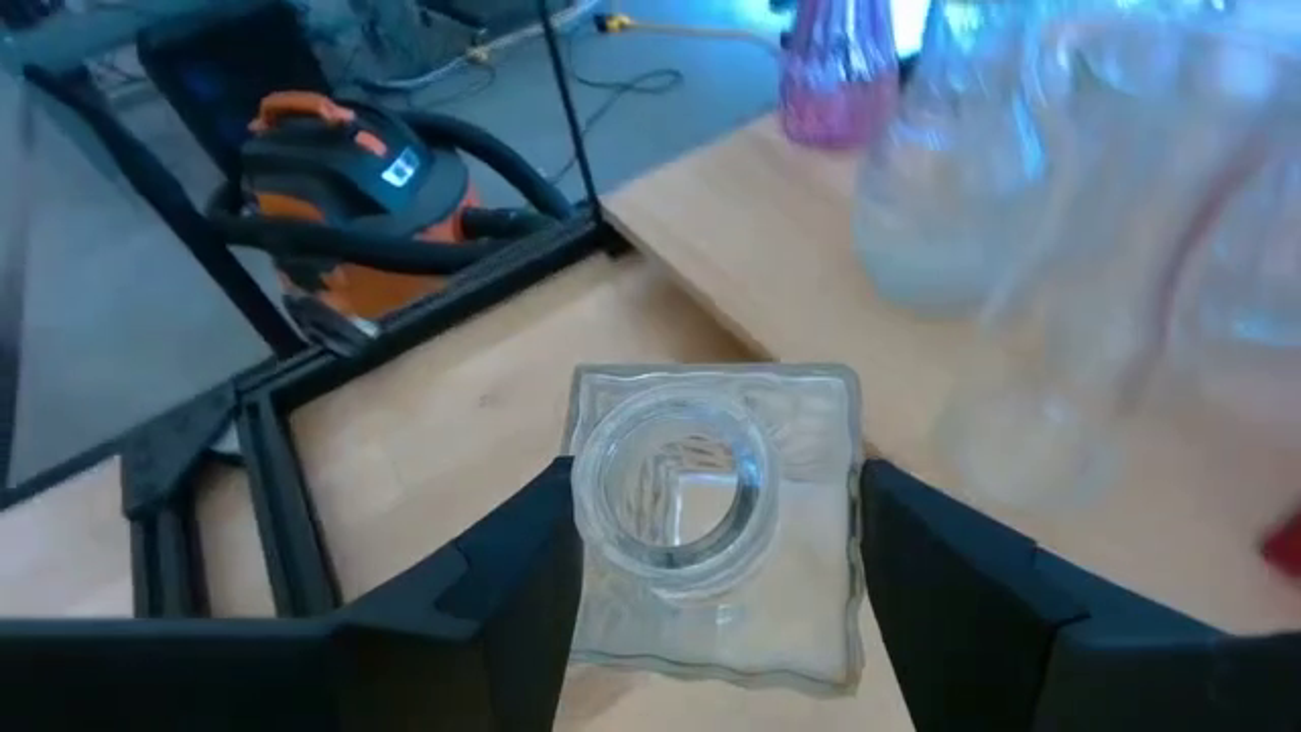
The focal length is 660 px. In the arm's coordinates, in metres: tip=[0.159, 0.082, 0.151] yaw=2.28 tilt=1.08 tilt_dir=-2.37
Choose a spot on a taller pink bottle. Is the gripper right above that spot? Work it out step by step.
Taller pink bottle: pixel (842, 62)
Where the gripper would land: (717, 487)
Offset right in the picture ≈ 0.082 m
Offset up in the picture ≈ 0.306 m
Picture right, in the arm's axes = (cos(yaw), sin(yaw)) = (cos(2.28), sin(2.28)) = (-0.651, 0.759)
Picture up, in the arm's axes = (-sin(yaw), cos(yaw)) = (-0.759, -0.651)
Move = offset right * picture right + offset up * picture up = 0.082 * (-0.651, 0.759) + 0.306 * (-0.759, -0.651) = (-0.286, -0.137) m
New position = tip + move = (0.159, 0.082) + (-0.286, -0.137) = (-0.127, -0.055) m
Distance to move = sqrt((-0.286)^2 + (-0.137)^2) = 0.317 m
Lined up (within 0.02 m)? 0.317 >= 0.02, so no
